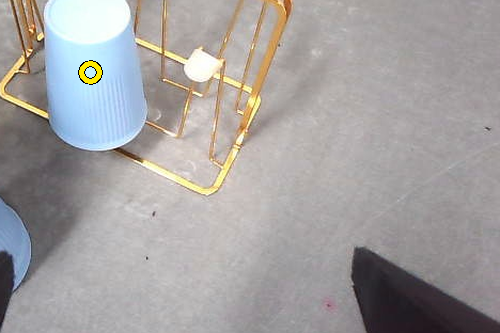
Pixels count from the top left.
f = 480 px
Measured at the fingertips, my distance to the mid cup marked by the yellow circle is 23 cm.
